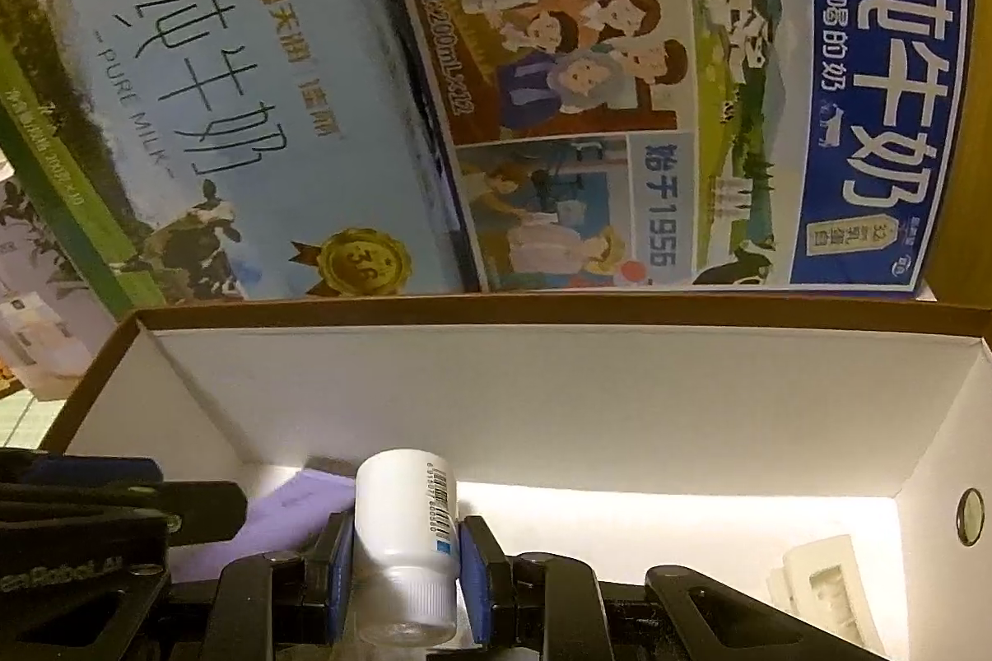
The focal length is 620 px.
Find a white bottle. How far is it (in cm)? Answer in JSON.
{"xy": [407, 545], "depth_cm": 12.8}
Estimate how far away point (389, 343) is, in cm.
22.1
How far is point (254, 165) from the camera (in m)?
0.26
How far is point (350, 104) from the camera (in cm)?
23.6
